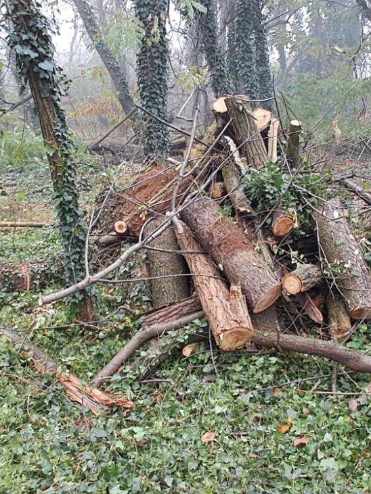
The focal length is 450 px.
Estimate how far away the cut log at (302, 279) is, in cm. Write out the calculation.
Edge pixels: (282, 289), (321, 269)
Physical size: about 38.8 cm
Apparent size = sqrt((321 - 282)^2 + (289 - 269)^2) = 44 px
Depth = focal length * physical size / apparent size = 450 * 38.8 / 44 = 396.8 cm
